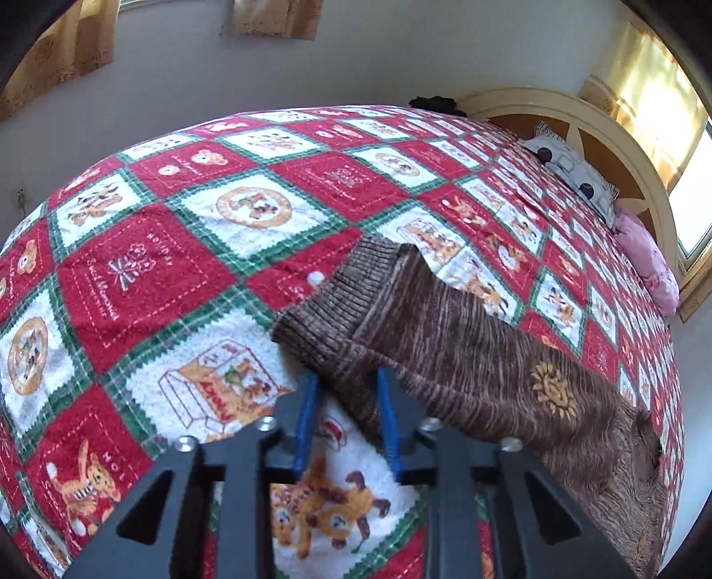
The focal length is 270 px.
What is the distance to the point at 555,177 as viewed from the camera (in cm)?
86.7

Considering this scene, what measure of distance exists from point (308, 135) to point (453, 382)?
0.990ft

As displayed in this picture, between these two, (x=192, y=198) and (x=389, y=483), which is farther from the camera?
(x=192, y=198)

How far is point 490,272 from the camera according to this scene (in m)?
0.226

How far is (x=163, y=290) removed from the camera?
122mm

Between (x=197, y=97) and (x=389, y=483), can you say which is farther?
(x=197, y=97)

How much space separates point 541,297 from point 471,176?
8.61 inches

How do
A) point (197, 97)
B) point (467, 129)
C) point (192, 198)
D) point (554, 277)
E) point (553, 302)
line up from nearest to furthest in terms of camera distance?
point (192, 198) < point (553, 302) < point (554, 277) < point (467, 129) < point (197, 97)

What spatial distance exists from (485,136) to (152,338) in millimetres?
961

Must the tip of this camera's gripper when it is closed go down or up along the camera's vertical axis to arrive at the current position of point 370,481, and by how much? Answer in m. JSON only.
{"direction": "down", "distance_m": 0.045}

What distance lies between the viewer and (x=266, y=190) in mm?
192

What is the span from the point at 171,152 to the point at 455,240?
29.1 centimetres

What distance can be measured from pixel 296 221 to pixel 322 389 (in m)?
0.116

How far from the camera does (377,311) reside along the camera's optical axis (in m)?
0.146

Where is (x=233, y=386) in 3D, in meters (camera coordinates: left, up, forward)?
(0.051, -0.037, 0.110)

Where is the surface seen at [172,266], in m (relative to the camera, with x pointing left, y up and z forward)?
(0.100, 0.021, 0.131)

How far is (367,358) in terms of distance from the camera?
0.396 ft

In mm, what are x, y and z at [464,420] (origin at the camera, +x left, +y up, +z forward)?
(-59, -59, 120)

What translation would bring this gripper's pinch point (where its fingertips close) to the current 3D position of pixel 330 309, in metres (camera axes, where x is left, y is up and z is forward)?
(0.009, 0.032, 0.011)

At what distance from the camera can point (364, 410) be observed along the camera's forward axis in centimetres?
11.6

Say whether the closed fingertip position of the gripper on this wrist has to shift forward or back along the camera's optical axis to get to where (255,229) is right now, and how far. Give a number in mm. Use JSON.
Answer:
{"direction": "forward", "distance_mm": 34}

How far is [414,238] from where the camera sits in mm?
212

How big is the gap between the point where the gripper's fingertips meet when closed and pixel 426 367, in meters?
0.044

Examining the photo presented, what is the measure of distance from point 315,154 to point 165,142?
0.176 meters

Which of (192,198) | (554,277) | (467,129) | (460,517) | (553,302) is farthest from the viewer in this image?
(467,129)

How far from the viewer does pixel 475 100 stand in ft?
3.840

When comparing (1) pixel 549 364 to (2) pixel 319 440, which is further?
(1) pixel 549 364
